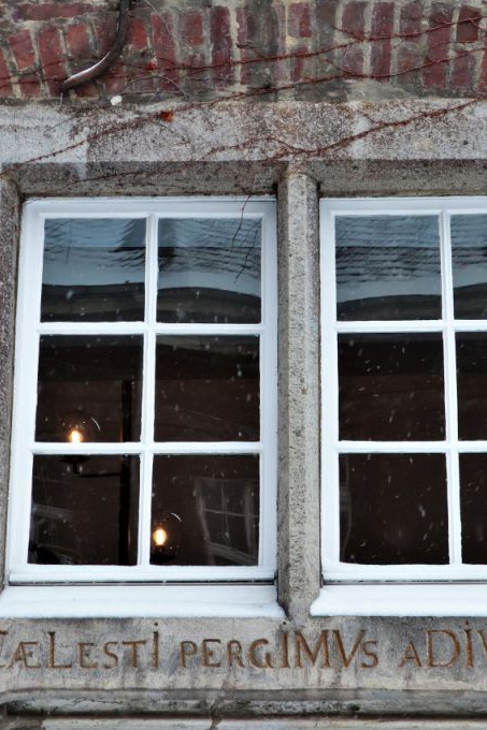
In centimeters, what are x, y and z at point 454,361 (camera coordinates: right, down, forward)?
(70, -1, 403)

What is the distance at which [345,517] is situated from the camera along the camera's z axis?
3.98 metres

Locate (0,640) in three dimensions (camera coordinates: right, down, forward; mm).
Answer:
(-730, 828, 3732)

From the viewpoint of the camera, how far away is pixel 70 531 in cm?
402

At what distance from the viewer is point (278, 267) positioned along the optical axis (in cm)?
403

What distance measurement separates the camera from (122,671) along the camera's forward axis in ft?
12.1

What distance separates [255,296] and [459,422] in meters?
0.81

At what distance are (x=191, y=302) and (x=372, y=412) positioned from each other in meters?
0.72

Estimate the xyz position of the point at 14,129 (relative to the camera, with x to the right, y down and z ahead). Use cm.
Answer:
(-76, -78, 403)

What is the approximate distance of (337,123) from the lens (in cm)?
398

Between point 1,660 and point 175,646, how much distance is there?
522 mm

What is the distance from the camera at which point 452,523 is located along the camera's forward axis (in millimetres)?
3923

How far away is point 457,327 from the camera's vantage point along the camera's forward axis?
4.06 metres

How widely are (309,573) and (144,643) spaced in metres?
0.54

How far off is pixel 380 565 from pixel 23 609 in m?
1.13

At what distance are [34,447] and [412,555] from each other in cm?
128

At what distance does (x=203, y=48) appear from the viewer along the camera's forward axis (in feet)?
13.3

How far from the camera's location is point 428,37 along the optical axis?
4.01 metres
